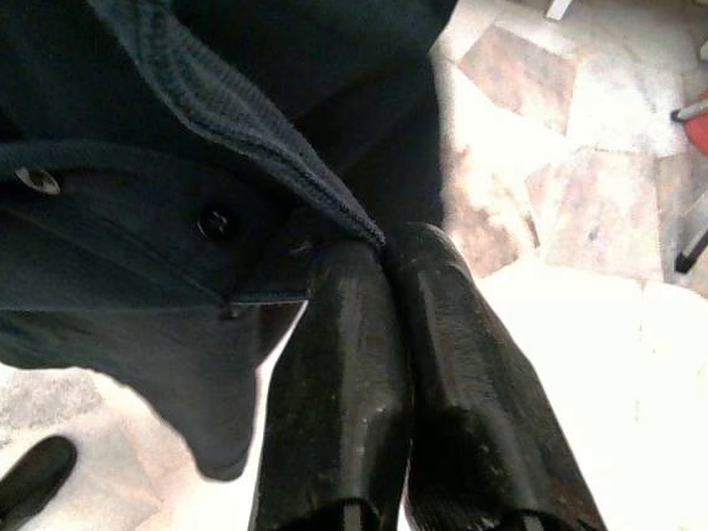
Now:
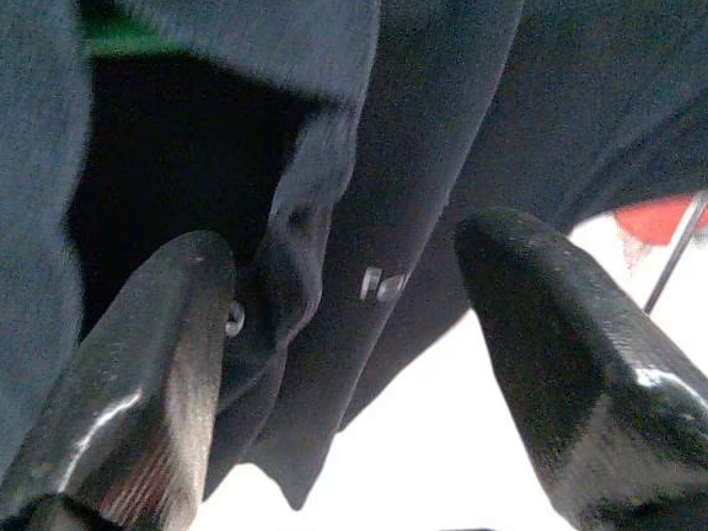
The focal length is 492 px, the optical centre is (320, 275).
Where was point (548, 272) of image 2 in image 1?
on the gripper
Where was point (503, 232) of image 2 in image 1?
on the gripper
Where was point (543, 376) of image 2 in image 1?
on the gripper
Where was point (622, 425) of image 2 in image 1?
on the gripper
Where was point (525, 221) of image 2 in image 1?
on the gripper
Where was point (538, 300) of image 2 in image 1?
on the gripper
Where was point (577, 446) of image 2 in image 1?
on the gripper
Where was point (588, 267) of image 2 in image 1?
on the gripper
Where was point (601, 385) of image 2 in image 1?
on the gripper
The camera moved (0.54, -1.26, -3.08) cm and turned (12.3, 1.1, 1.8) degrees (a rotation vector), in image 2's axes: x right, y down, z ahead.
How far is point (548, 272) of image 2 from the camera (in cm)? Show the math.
Match in image 1: it moves with the camera, so can't triangulate
Depth ≈ 7.0 cm
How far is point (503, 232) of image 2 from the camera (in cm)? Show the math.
Match in image 1: it moves with the camera, so can't triangulate
Depth ≈ 8.3 cm
